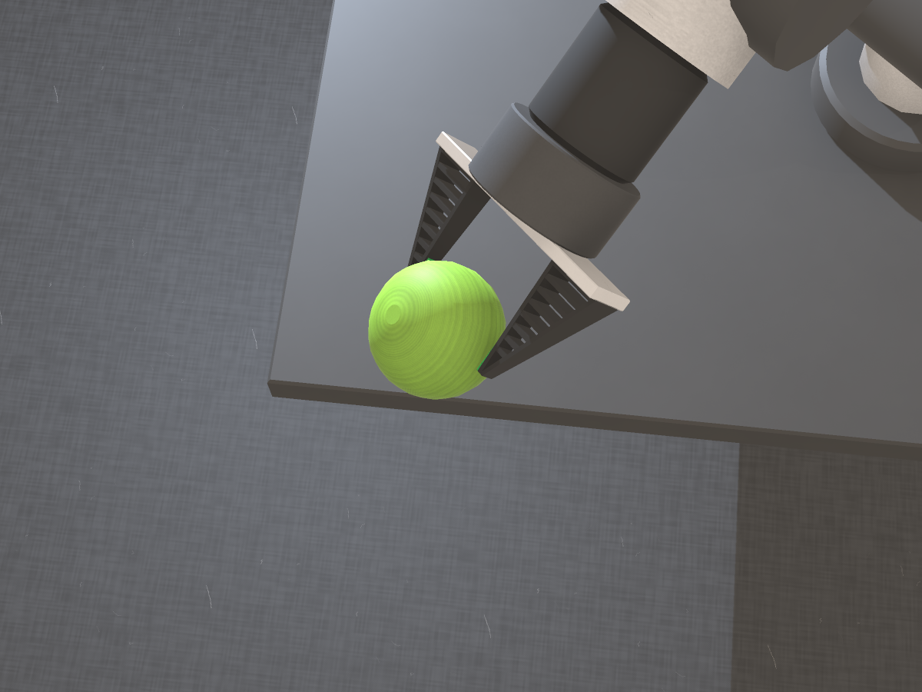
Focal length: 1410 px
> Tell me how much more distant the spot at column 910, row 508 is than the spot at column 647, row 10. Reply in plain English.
It's 4.3 feet farther away.
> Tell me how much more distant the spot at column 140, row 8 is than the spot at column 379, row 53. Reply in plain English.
It's 3.8 feet farther away.
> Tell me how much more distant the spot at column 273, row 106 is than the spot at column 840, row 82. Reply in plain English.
It's 3.8 feet farther away.
